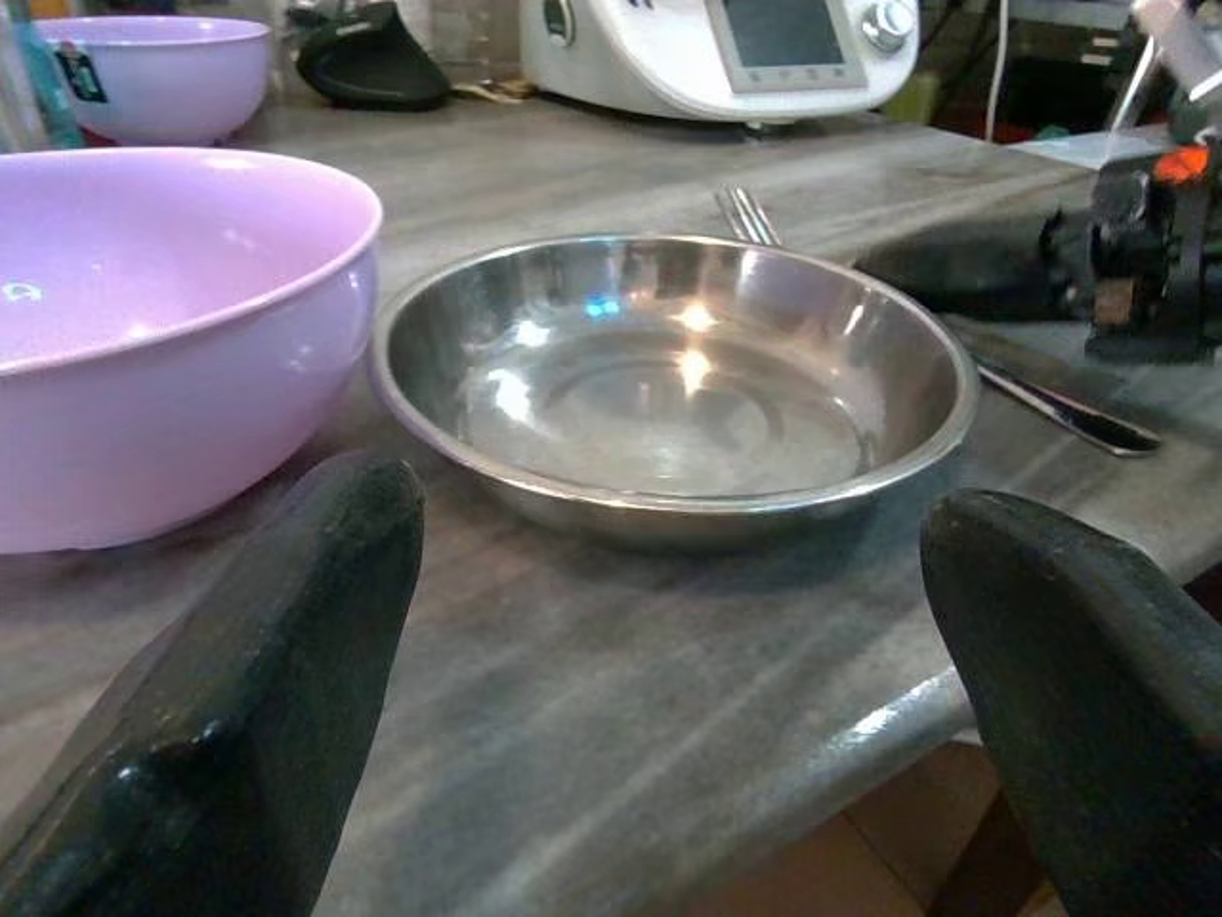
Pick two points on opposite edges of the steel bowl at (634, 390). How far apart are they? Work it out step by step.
Physical size ≈ 15.1 cm
Opposite edges: (379, 390), (978, 390)
Size in the image = 978 − 379 = 599 px
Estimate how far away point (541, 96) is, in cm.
64.8
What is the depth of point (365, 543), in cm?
7.8
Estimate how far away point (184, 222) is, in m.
0.222
